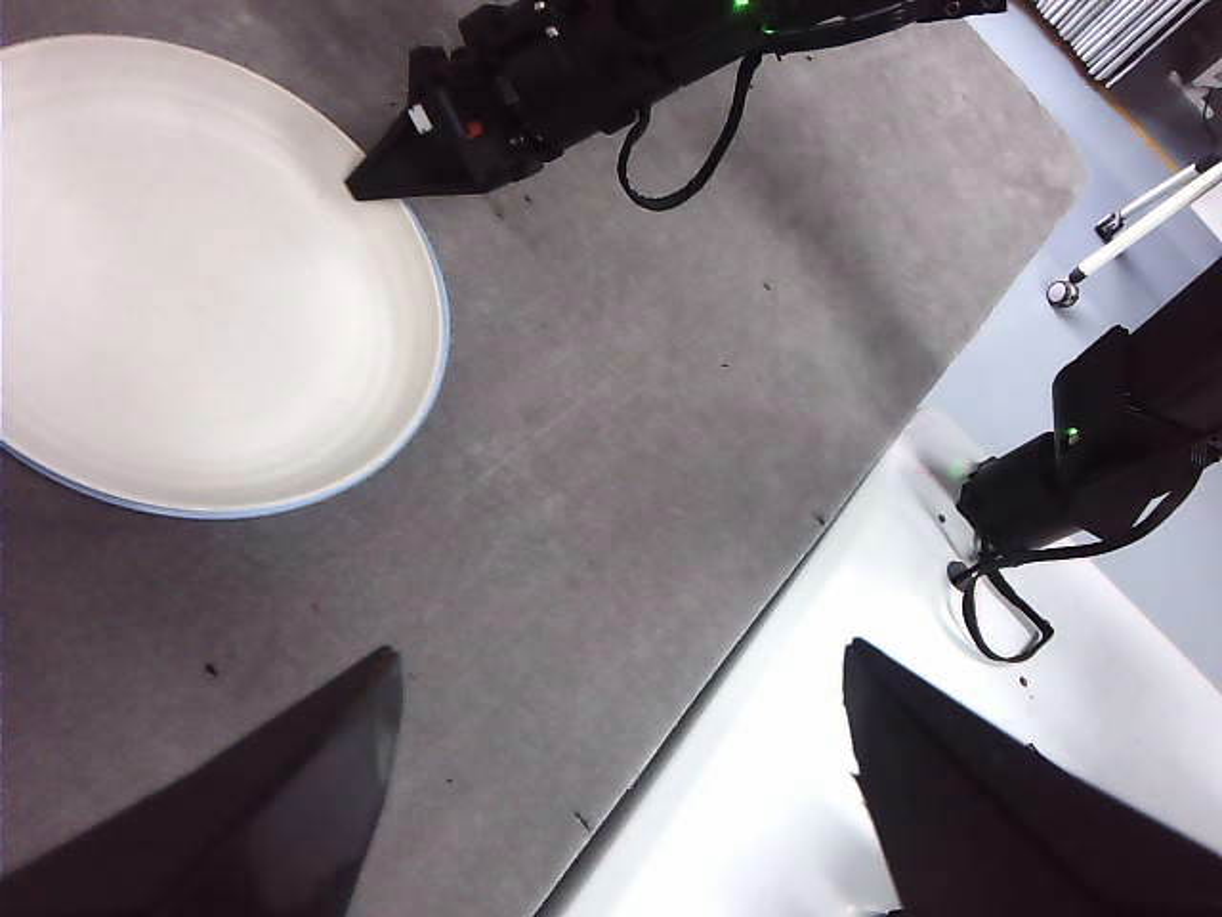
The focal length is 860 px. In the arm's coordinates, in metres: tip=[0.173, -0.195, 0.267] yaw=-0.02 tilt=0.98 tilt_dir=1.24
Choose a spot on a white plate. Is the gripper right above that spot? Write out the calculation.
White plate: at (193, 268)
Going straight down, the gripper lands at: (354, 873)
Offset right in the picture ≈ -0.104 m
Offset up in the picture ≈ 0.213 m
Picture right, in the arm's axes = (cos(yaw), sin(yaw)) = (cos(-0.02), sin(-0.02)) = (1.000, -0.020)
Picture up, in the arm's axes = (-sin(yaw), cos(yaw)) = (0.020, 1.000)
Move = offset right × picture right + offset up × picture up = -0.104 × (1.000, -0.020) + 0.213 × (0.020, 1.000) = (-0.100, 0.215) m
Target = tip + move = (0.173, -0.195) + (-0.100, 0.215) = (0.073, 0.020) m
Distance to move = √((-0.100)² + 0.215²) = 0.237 m
Lined up (within 0.02 m)? 0.237 ≥ 0.02, so no
